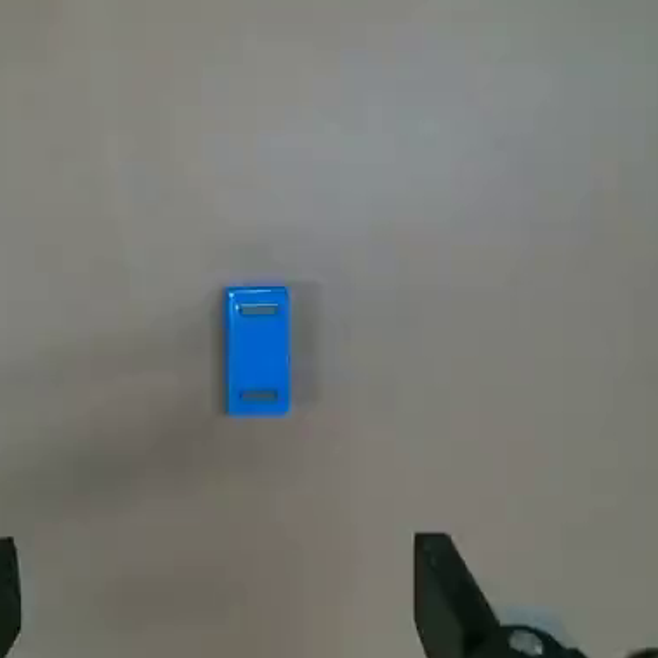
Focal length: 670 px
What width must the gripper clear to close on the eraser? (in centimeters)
5.3 centimeters
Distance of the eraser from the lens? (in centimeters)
55.8 centimeters
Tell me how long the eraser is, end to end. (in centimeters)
10.8 centimeters
